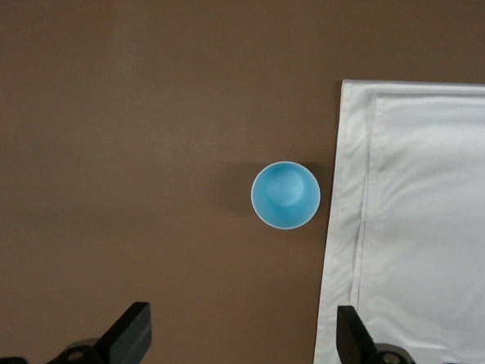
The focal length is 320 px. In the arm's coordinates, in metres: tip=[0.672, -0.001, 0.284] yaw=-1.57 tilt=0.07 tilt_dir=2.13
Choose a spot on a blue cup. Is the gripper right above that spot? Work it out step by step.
Blue cup: at (286, 190)
Where the gripper would land: (268, 219)
Error right in the image ≈ 0.026 m
Error up in the image ≈ 0.042 m
Image right, in the arm's axes = (cos(yaw), sin(yaw)) = (cos(-1.57), sin(-1.57)) = (0.001, -1.000)
Image up, in the arm's axes = (-sin(yaw), cos(yaw)) = (1.000, 0.001)
Move = error right × image right + error up × image up = 0.026 × (0.001, -1.000) + 0.042 × (1.000, 0.001) = (0.042, -0.026) m
New position = tip + move = (0.672, -0.001) + (0.042, -0.026) = (0.714, -0.027) m
Distance to move = √(0.042² + (-0.026)²) = 0.049 m
Lined up (within 0.02 m)? 0.049 ≥ 0.02, so no
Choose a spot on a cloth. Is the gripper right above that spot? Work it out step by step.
Cloth: at (424, 249)
Where the gripper would land: (268, 219)
Error right in the image ≈ 0.214 m
Error up in the image ≈ -0.044 m
Image right, in the arm's axes = (cos(yaw), sin(yaw)) = (cos(-1.57), sin(-1.57)) = (0.001, -1.000)
Image up, in the arm's axes = (-sin(yaw), cos(yaw)) = (1.000, 0.001)
Move = error right × image right + error up × image up = 0.214 × (0.001, -1.000) + (-0.044) × (1.000, 0.001) = (-0.044, -0.214) m
New position = tip + move = (0.672, -0.001) + (-0.044, -0.214) = (0.628, -0.215) m
Distance to move = √((-0.044)² + (-0.214)²) = 0.218 m
Lined up (within 0.02 m)? 0.218 ≥ 0.02, so no
